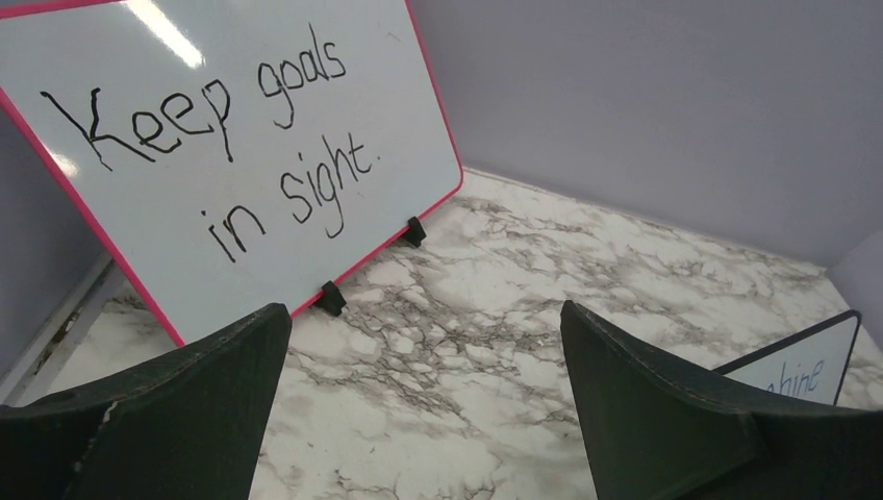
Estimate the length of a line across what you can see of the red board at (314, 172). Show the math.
True span ~ 44.7 cm
Opposite edges: (50, 172), (462, 172)
Span in the image = 462 - 50 = 412 px
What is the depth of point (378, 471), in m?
0.400
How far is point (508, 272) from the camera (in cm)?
61.4
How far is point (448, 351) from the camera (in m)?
0.504
